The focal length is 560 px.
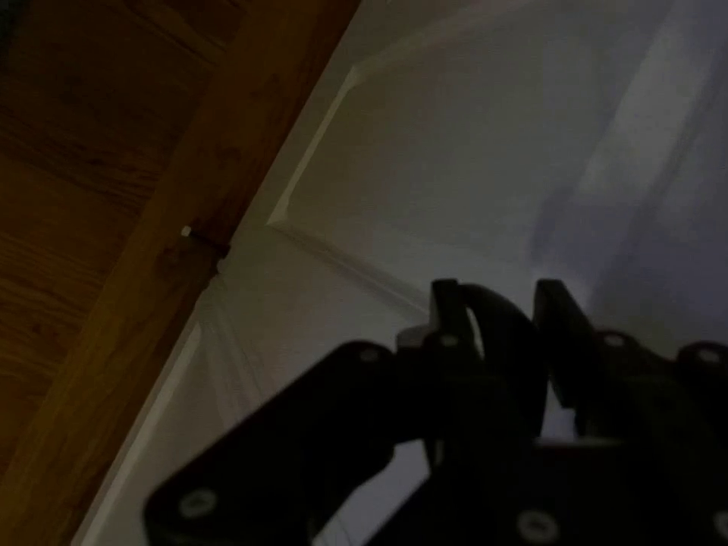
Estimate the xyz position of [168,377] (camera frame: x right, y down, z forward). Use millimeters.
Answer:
(-315, 169, 925)

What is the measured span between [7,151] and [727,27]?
0.961 meters

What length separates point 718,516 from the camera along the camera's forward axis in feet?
0.221

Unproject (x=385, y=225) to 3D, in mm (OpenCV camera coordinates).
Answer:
(18, -38, 449)

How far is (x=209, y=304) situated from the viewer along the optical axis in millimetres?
923

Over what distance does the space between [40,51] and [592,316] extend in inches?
37.09

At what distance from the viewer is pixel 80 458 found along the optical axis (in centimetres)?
101.2

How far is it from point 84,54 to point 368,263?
0.710 metres

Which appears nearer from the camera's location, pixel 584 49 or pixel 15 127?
pixel 584 49

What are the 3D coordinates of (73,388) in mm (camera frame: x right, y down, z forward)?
(-494, 197, 985)

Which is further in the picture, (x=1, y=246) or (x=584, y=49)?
(x=1, y=246)

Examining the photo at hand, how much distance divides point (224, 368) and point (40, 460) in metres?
0.564

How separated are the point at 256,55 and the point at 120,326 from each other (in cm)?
52.4

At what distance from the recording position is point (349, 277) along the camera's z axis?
46.7 cm

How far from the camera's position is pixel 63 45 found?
0.885 metres

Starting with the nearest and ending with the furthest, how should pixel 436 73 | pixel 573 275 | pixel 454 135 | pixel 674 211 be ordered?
pixel 674 211 → pixel 573 275 → pixel 454 135 → pixel 436 73

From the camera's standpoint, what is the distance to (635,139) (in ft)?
0.812

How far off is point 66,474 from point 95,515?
0.102 m

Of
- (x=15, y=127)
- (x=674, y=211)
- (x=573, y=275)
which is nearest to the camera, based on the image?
(x=674, y=211)

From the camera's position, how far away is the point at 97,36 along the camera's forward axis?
0.898 metres

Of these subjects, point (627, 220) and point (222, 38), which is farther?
point (222, 38)

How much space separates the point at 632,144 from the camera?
0.248 meters

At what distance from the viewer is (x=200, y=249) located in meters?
1.011
